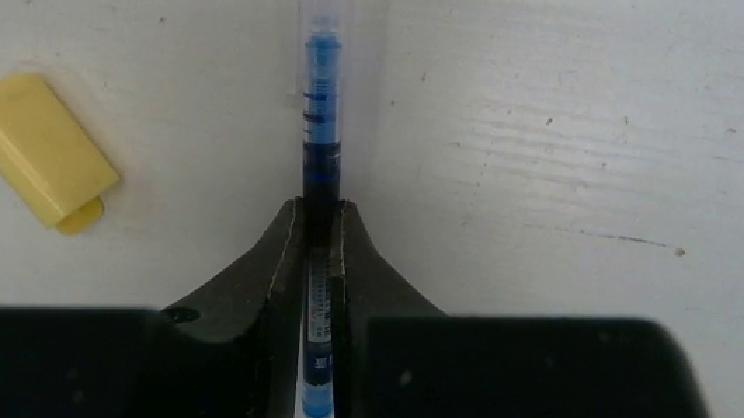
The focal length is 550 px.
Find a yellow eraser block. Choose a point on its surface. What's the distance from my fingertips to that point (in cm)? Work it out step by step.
Where the fingertips would meet: pixel (322, 216), depth ≈ 14.9 cm
Yellow eraser block: pixel (34, 152), depth ≈ 14.3 cm
Forward = object depth - fingertip depth = 14.3 - 14.9 = -0.6 cm
Right of the fingertips ≈ -7.5 cm
Down from the fingertips ≈ -1.7 cm
Distance = sqrt(forward^2 + right^2 + down^2) = sqrt((-0.6)^2 + (-7.5)^2 + (-1.7)^2) = 7.7 cm
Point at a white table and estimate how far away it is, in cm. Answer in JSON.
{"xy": [570, 63], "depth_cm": 13.8}
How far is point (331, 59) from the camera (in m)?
0.133
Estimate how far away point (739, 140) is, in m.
0.139
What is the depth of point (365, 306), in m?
0.080
